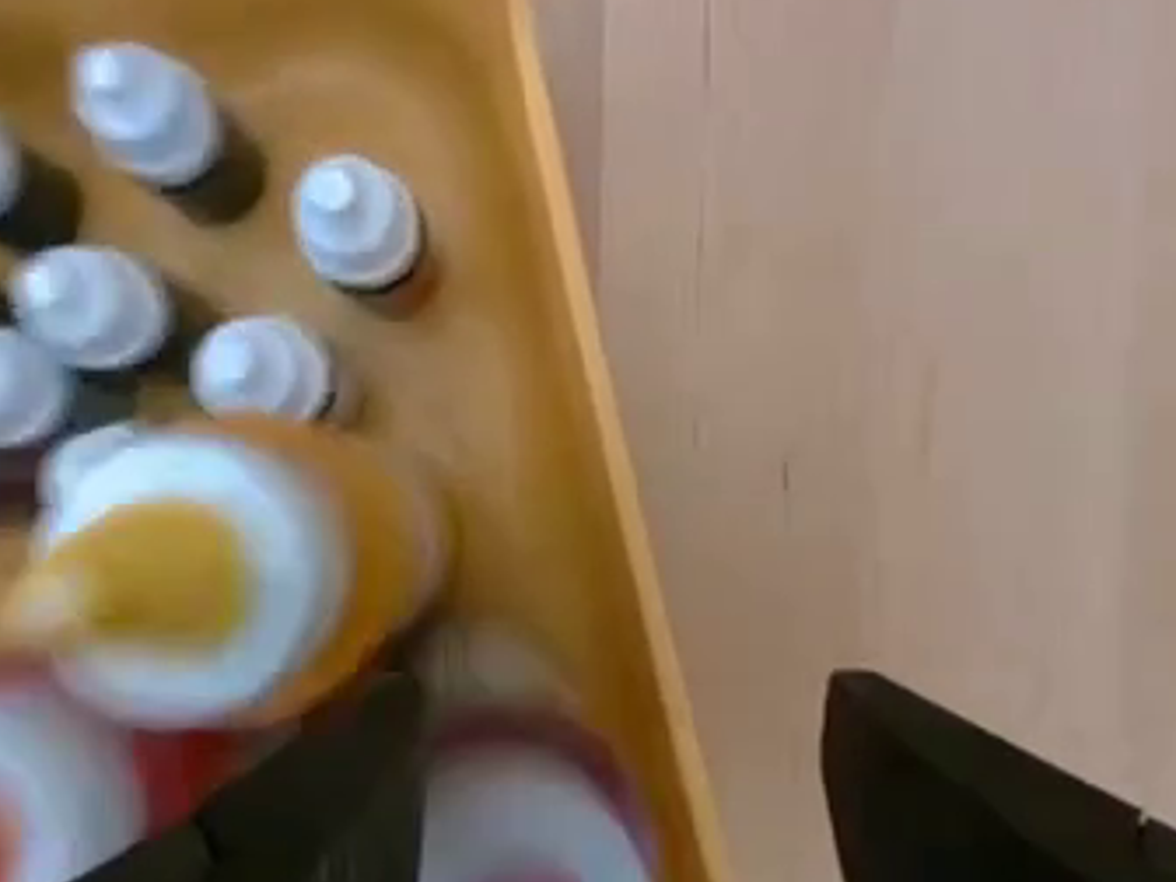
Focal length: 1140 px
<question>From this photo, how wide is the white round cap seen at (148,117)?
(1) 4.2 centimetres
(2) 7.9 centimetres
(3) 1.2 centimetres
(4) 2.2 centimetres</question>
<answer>4</answer>
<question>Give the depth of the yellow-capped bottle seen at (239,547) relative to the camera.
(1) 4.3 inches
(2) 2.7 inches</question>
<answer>1</answer>
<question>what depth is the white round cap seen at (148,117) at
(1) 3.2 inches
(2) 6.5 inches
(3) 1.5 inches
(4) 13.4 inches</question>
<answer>2</answer>
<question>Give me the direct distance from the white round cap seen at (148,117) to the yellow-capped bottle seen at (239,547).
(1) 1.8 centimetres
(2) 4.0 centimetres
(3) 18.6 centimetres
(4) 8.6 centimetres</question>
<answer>4</answer>
